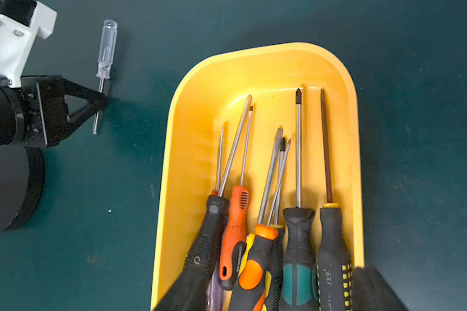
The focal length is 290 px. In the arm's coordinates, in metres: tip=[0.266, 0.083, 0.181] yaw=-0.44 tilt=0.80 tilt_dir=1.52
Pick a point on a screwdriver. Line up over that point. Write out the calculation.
Screwdriver: pixel (334, 255)
Where the gripper would land: (345, 238)
Offset right in the picture: about -0.007 m
Offset up in the picture: about -0.011 m
Picture right, in the arm's axes = (cos(yaw), sin(yaw)) = (cos(-0.44), sin(-0.44)) = (0.905, -0.426)
Picture up, in the arm's axes = (-sin(yaw), cos(yaw)) = (0.426, 0.905)
Move = offset right * picture right + offset up * picture up = -0.007 * (0.905, -0.426) + (-0.011) * (0.426, 0.905) = (-0.011, -0.007) m
New position = tip + move = (0.266, 0.083) + (-0.011, -0.007) = (0.255, 0.076) m
Length of the move = sqrt((-0.011)^2 + (-0.007)^2) = 0.013 m
Lined up to begin with (within 0.02 m)? 0.013 < 0.02, so yes
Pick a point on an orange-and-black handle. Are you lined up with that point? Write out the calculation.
Orange-and-black handle: pixel (233, 247)
Where the gripper would land: (345, 238)
Offset right in the picture: about -0.098 m
Offset up in the picture: about -0.010 m
Picture right, in the arm's axes = (cos(yaw), sin(yaw)) = (cos(-0.44), sin(-0.44)) = (0.905, -0.426)
Picture up, in the arm's axes = (-sin(yaw), cos(yaw)) = (0.426, 0.905)
Move = offset right * picture right + offset up * picture up = -0.098 * (0.905, -0.426) + (-0.010) * (0.426, 0.905) = (-0.093, 0.033) m
New position = tip + move = (0.266, 0.083) + (-0.093, 0.033) = (0.173, 0.116) m
Length of the move = sqrt((-0.093)^2 + 0.033^2) = 0.099 m
Lined up (within 0.02 m)? 0.099 >= 0.02, so no
